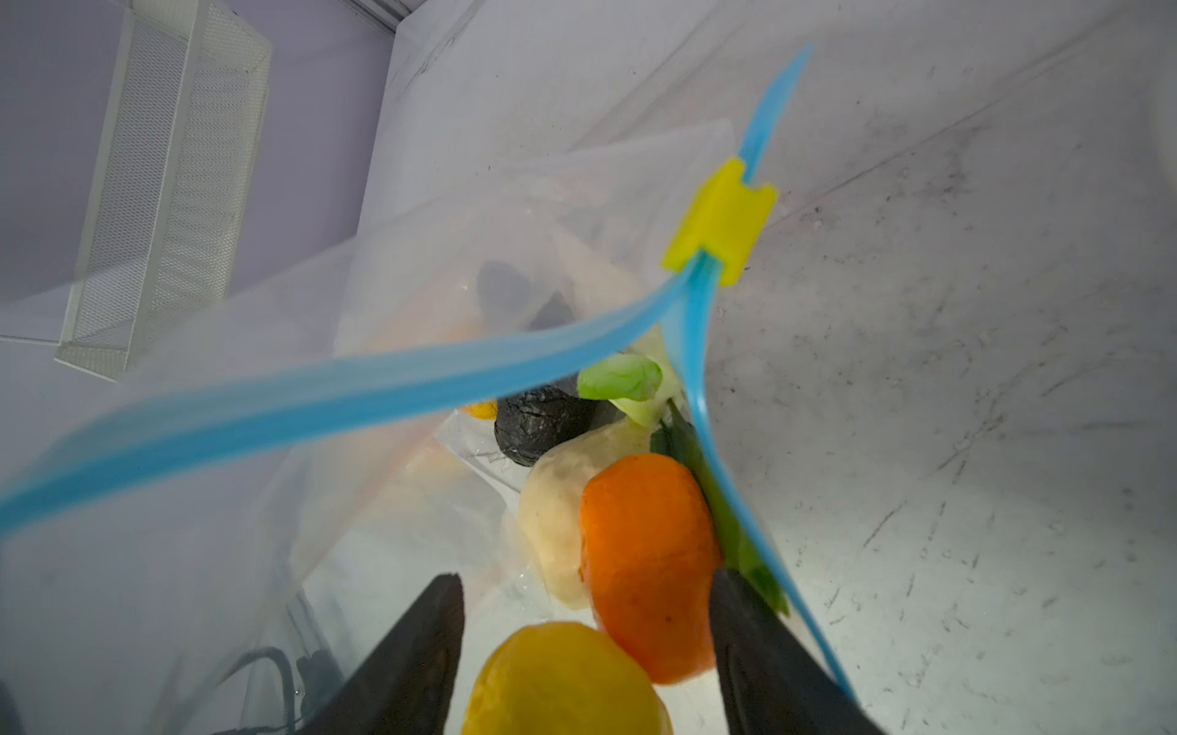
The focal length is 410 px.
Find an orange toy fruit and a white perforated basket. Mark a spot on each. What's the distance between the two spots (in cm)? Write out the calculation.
Orange toy fruit: at (651, 560), depth: about 11.2 cm
White perforated basket: at (186, 105), depth: about 34.7 cm
Gap across the image: about 43.2 cm
Depth gap = 34.7 - 11.2 = 23.5 cm
Straight-line distance = sqrt(gap across the image^2 + depth gap^2) = sqrt(43.2^2 + 23.5^2) = 49.2 cm
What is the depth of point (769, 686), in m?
0.066
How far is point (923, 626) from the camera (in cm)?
14.2
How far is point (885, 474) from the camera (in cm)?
15.5
